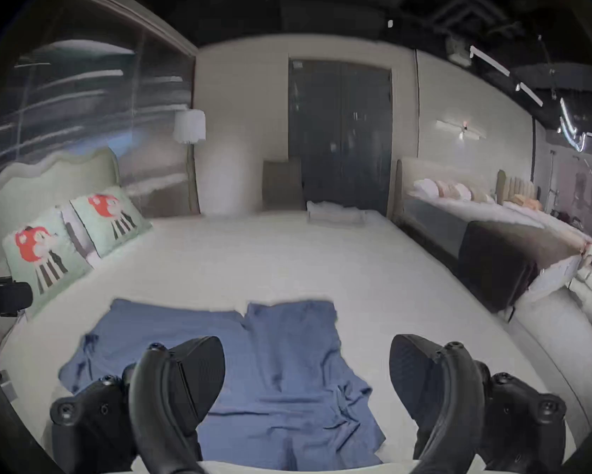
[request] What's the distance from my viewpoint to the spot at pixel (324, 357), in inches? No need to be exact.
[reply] That's 11 in.
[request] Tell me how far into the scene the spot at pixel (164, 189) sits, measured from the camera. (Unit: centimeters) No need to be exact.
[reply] Looks like 197 cm.
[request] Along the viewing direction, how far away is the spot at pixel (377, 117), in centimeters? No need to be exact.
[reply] About 233 cm.
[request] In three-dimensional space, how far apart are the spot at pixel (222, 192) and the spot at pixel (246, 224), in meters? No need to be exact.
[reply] It's about 1.91 m.
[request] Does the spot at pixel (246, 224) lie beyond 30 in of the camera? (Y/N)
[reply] Y
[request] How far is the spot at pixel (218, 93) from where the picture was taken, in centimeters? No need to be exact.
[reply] 222 cm.
